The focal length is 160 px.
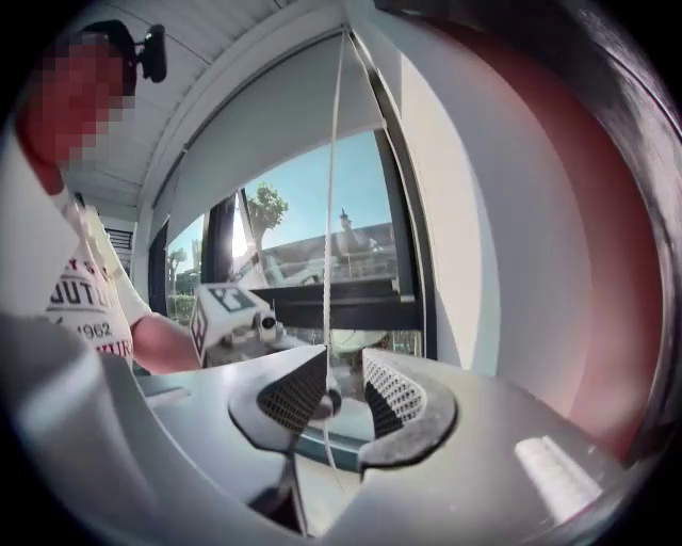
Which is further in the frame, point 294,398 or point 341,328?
point 341,328

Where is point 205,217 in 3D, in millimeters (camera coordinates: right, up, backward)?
(-711, 265, -641)

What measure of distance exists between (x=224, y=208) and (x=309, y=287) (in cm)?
68.7

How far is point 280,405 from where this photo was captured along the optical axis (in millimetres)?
63

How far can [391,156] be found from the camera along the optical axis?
372 millimetres

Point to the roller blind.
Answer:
[266, 140]

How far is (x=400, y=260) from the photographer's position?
1.184 ft

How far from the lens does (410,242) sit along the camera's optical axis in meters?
0.35

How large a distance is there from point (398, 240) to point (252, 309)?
0.33m

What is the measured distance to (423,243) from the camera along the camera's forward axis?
0.32m

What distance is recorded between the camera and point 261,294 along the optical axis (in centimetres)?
52.0

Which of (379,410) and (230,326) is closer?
(379,410)

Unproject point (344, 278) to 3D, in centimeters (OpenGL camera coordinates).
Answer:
(-0.2, -2.6, -43.1)

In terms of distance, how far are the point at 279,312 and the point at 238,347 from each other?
0.37 meters

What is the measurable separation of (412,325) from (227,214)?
951mm

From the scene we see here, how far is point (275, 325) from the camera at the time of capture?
0.620 ft

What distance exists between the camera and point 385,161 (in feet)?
1.24

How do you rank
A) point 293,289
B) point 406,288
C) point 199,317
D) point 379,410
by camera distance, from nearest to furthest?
point 379,410 → point 199,317 → point 406,288 → point 293,289
